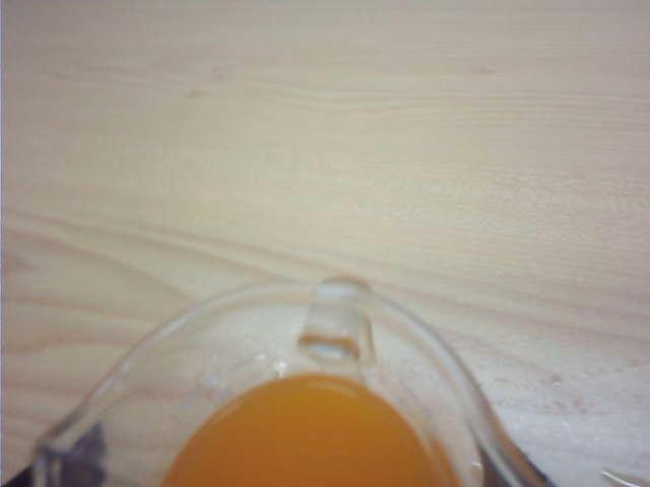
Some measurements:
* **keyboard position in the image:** Not visible
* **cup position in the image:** (335, 305)
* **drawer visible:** No
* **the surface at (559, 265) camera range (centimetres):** 16.0
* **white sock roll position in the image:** Not in view
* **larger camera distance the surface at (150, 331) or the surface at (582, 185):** surface at (582, 185)
